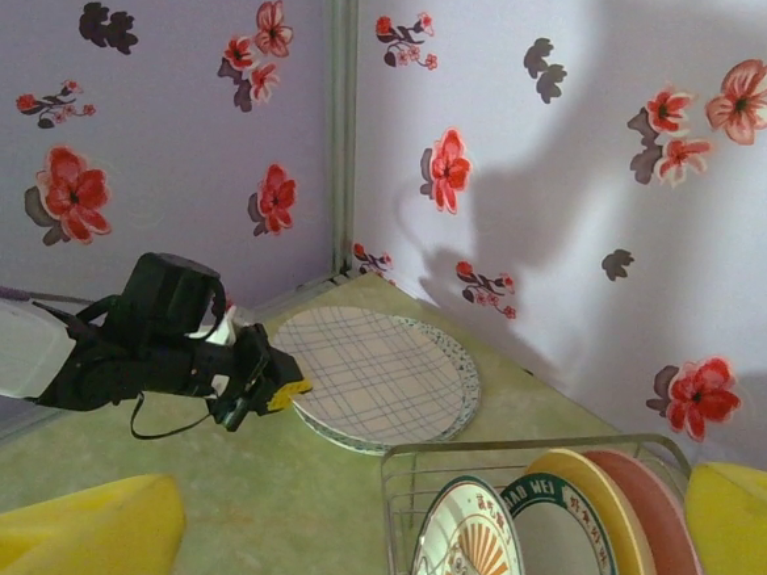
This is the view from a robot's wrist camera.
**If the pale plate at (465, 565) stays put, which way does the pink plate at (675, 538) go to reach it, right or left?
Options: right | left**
left

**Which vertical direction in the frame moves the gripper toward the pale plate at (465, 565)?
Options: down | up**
down

